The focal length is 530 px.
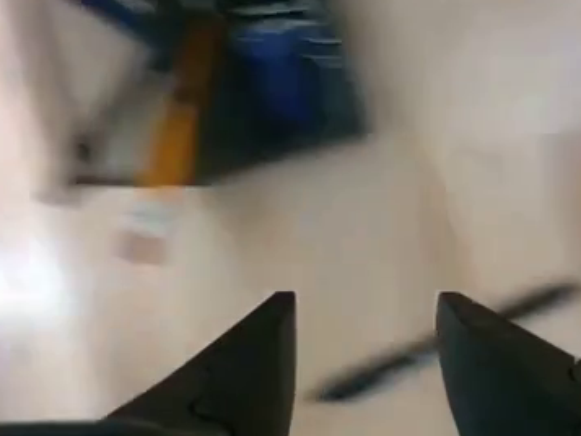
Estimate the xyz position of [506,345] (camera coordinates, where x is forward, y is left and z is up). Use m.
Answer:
(0.077, -0.033, -0.019)

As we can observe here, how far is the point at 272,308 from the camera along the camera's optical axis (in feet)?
0.32

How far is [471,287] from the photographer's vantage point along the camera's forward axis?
10.08 inches

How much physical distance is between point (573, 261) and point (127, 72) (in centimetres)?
26.3

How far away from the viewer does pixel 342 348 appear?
27.9 centimetres

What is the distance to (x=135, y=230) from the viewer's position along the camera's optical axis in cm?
31.8

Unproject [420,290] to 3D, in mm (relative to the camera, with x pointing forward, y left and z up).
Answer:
(264, -66, -37)

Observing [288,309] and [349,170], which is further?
[349,170]

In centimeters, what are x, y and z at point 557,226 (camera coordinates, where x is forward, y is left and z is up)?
(24.2, -12.6, -0.4)

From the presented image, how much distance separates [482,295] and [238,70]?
0.16 metres

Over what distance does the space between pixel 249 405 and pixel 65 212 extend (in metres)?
0.30

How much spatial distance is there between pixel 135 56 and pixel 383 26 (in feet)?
0.48

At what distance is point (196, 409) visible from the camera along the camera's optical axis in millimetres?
61

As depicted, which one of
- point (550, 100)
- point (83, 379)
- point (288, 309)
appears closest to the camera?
point (288, 309)

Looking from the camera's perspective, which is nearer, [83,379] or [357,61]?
[357,61]

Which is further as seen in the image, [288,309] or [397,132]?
[397,132]

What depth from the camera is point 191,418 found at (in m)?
0.06

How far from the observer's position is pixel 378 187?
26.9cm

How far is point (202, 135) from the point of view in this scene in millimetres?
282

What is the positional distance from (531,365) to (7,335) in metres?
0.36

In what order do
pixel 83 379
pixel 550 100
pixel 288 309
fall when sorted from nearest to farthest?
pixel 288 309
pixel 550 100
pixel 83 379

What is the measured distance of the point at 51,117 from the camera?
0.33m

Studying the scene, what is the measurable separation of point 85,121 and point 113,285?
0.331 feet
